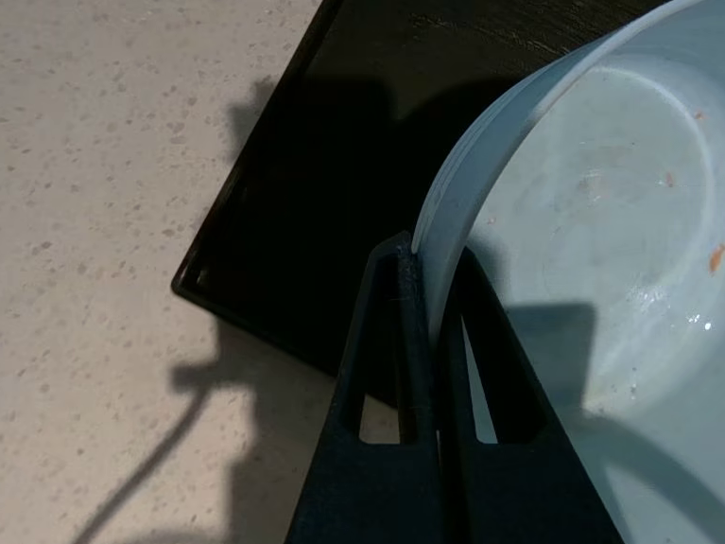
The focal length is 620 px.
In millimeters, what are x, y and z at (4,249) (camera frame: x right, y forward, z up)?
(-163, 282, 10)

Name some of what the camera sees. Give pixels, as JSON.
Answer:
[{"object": "dish", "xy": [717, 260]}]

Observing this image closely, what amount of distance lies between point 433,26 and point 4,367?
250mm

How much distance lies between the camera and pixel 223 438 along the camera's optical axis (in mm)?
284

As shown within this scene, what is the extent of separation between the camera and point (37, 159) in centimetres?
28.4

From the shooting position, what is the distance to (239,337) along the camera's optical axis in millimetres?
284

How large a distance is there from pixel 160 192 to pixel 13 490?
0.152 m

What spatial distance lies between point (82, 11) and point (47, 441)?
19.7 cm

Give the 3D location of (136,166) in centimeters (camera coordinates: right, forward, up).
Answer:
(-10.4, 28.4, 4.8)

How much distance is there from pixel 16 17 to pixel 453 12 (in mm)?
199

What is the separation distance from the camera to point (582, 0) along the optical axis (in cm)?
28.6

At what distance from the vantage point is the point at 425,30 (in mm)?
284

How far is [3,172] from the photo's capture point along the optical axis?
283 millimetres

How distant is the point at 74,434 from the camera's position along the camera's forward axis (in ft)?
0.924

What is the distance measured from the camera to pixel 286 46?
0.287m
